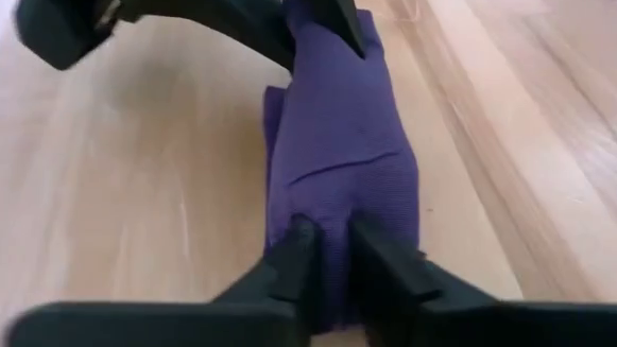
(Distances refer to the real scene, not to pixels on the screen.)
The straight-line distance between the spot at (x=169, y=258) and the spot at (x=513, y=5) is twenty-four centimetres.
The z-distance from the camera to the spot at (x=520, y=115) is sixteen centimetres.
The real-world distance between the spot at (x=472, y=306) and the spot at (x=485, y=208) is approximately nine centimetres.
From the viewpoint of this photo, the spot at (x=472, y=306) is six centimetres away.
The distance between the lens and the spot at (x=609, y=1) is twenty-one centimetres.
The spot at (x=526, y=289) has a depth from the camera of twelve centimetres.
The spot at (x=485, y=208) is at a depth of fourteen centimetres.
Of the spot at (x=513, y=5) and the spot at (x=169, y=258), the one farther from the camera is the spot at (x=513, y=5).
